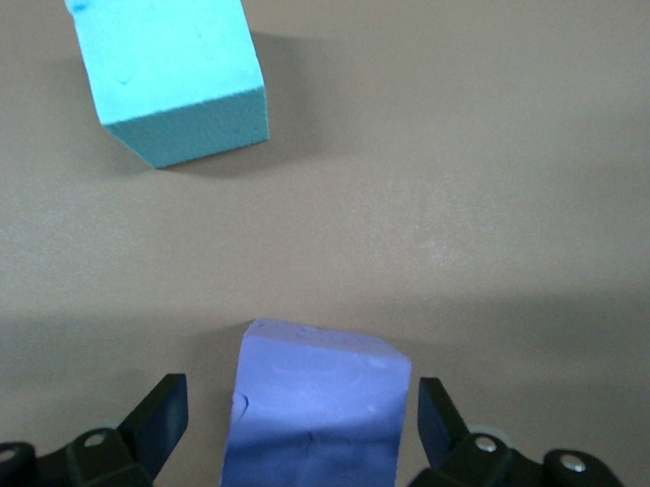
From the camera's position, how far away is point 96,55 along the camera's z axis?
0.446 feet

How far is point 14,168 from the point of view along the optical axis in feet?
0.605

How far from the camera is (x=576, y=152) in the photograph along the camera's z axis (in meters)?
0.216

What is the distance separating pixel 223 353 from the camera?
18.8 cm

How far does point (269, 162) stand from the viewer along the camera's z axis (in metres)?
0.197

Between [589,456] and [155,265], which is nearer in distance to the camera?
[589,456]

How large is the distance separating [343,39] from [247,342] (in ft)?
0.536

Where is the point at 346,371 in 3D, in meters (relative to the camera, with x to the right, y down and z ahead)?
(0.006, 0.043, 0.137)

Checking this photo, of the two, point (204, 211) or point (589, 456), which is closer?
point (589, 456)

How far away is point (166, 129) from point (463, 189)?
0.479 ft

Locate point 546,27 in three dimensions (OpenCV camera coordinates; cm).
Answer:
(12.3, -12.4, 22.0)

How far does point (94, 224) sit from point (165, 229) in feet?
0.107

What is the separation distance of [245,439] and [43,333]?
0.117 m

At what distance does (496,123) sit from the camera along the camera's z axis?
212 millimetres

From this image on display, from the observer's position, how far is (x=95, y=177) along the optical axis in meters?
0.188

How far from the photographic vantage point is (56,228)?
0.605 feet

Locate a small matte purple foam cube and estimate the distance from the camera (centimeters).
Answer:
[316, 407], 13.5 centimeters

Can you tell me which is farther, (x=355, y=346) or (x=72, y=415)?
(x=72, y=415)
